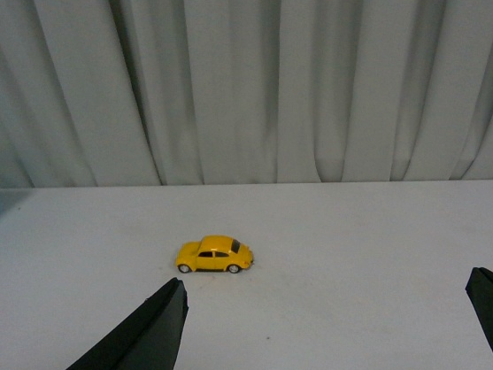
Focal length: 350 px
Q: How far in front of the tool tip does the toy at column 217, row 252 sit along the approach axis, ignoring sideways offset?
A. 69.3 cm
B. 18.3 cm
C. 28.5 cm
D. 44.5 cm
A: C. 28.5 cm
Q: lateral offset of the toy at column 217, row 252 from the end effector's fingertips.
A. 9.5 cm to the left
B. 9.5 cm to the right
A: A. 9.5 cm to the left
